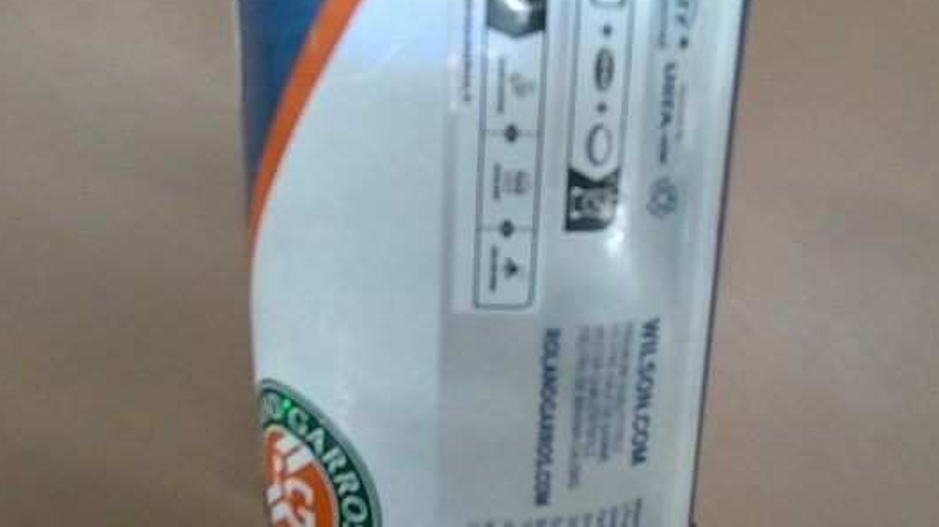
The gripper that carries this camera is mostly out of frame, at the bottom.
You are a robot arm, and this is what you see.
The TCP reaches the can at x=497, y=272 after a tool-frame translation of 0.006 m to the right, 0.070 m up and 0.079 m back.
